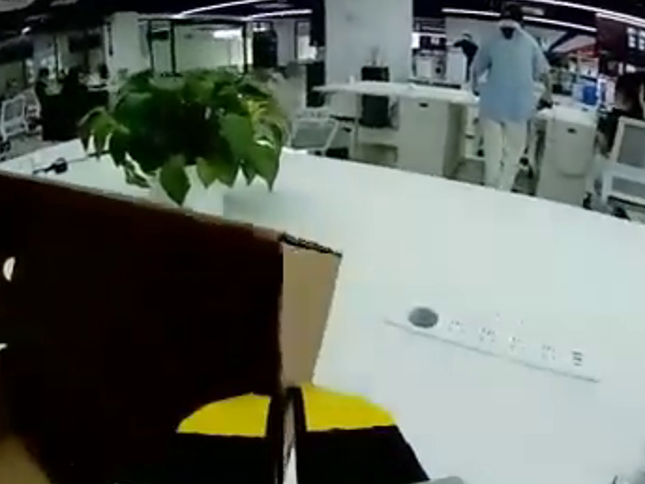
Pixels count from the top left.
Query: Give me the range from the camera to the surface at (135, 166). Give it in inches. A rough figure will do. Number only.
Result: 24
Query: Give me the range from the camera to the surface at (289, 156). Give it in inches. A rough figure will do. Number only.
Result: 45
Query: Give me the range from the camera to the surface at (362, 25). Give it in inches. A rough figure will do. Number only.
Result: 194
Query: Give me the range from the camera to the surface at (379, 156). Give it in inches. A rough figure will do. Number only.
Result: 162
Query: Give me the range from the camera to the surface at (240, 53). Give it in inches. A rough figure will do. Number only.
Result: 213
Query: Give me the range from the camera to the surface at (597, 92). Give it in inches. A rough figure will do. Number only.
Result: 144
